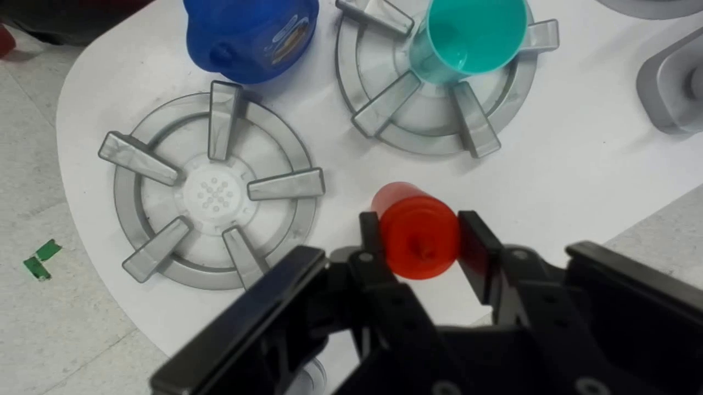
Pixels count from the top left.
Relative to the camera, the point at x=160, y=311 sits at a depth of 284 mm.
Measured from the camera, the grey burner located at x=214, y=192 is 264 mm away.
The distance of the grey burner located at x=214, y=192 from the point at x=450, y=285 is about 178 mm.
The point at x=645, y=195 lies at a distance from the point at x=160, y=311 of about 351 mm.
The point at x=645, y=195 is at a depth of 283 mm.
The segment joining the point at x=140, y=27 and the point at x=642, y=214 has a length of 364 mm.
